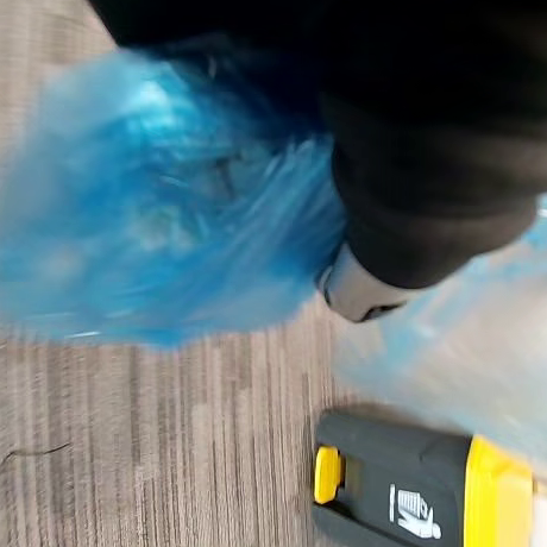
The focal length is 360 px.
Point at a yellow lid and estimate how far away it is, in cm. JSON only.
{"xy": [328, 473], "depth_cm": 85.2}
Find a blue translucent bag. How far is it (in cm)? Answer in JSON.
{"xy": [167, 212], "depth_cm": 8.9}
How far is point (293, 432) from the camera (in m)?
0.877
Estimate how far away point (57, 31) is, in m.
0.532
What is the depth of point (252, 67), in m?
0.070
